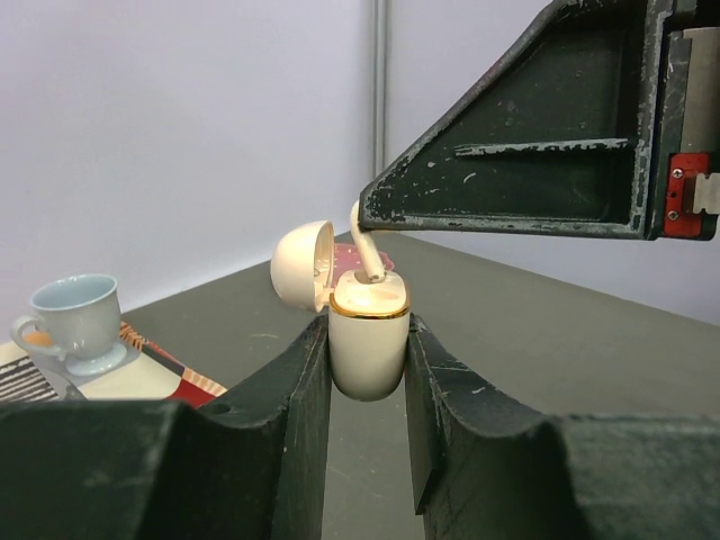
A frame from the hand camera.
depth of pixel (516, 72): 13 centimeters
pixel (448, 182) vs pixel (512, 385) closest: pixel (448, 182)
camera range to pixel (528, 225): 12 centimeters
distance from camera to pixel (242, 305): 66 centimeters
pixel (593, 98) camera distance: 12 centimeters
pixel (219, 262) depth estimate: 78 centimeters
